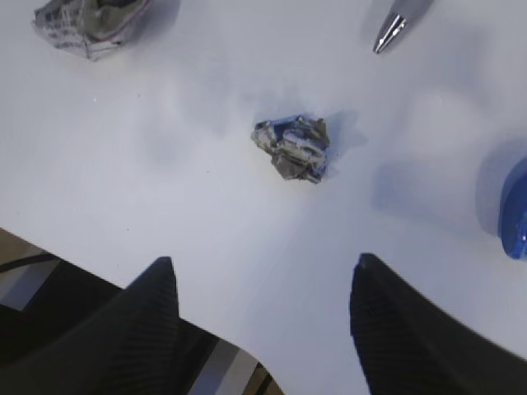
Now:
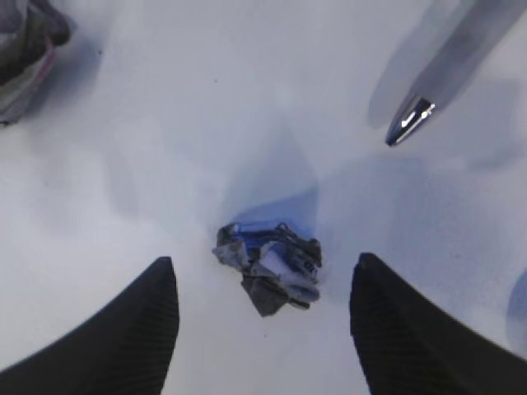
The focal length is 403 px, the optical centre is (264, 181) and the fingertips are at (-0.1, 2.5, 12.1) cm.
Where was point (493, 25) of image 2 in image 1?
out of view
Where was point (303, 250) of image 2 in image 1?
[313, 128]
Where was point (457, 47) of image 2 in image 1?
out of view
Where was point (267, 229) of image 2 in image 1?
[289, 121]
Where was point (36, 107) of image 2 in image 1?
[137, 36]
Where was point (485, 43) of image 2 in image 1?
out of view
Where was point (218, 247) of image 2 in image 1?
[255, 130]
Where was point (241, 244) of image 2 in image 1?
[271, 126]
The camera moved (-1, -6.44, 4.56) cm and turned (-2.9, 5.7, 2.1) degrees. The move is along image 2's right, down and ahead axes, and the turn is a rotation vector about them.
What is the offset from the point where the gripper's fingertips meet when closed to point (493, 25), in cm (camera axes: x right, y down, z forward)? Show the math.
Match in image 1: out of view, so can't triangulate
Depth ~ 10.5 cm
Right of the camera = (x - centre x) * depth / focal length = (493 - 264) * 10.5 / 403 = 6.0 cm
Down from the camera = (y - centre y) * depth / focal length = (25 - 181) * 10.5 / 403 = -4.1 cm
From the fingertips = (right, down, depth) - fingertips = (6.0, -4.1, 10.5) - (-0.1, 2.5, 12.1) = (6.1, -6.6, -1.6) cm
If I closed now, would that point be between the fingertips? no
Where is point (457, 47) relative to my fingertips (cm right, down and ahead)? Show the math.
Match in image 1: out of view, so can't triangulate
Depth ~ 10.7 cm
Right of the camera = (x - centre x) * depth / focal length = (457 - 264) * 10.7 / 403 = 5.1 cm
Down from the camera = (y - centre y) * depth / focal length = (47 - 181) * 10.7 / 403 = -3.6 cm
From the fingertips = (right, down, depth) - fingertips = (5.1, -3.6, 10.7) - (-0.1, 2.5, 12.1) = (5.2, -6.1, -1.4) cm
If I closed now, would that point be between the fingertips? no
